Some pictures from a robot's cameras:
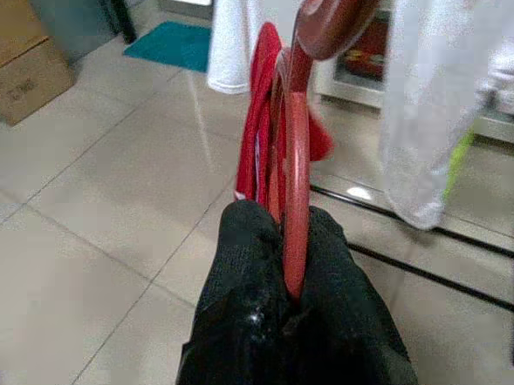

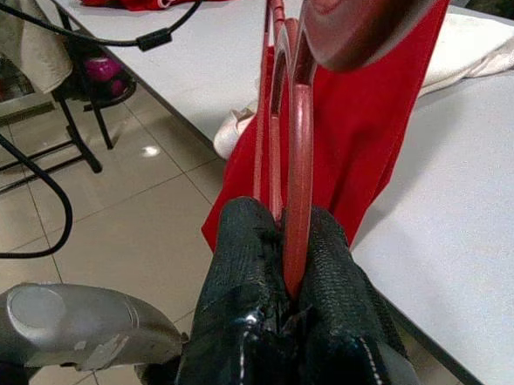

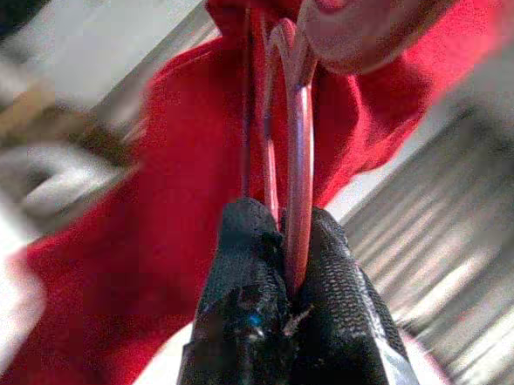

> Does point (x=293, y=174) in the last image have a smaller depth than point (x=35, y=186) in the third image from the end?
yes
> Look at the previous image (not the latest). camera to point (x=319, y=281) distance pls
0.062 m
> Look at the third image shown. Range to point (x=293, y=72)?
0.068 m
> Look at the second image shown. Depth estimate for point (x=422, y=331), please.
0.256 m
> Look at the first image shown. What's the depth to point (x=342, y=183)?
1.023 m
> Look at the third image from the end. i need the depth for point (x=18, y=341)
0.833 m
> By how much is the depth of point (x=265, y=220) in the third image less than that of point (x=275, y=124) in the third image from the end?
0.061 m
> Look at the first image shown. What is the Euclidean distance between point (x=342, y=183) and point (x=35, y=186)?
0.945 m
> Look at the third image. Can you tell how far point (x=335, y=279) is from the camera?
0.061 m
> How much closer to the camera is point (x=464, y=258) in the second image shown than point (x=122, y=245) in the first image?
0.647 m
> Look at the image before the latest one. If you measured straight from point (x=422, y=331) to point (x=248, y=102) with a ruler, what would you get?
0.343 m
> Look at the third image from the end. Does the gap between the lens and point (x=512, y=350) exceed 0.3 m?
yes
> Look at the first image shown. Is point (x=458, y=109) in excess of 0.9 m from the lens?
no
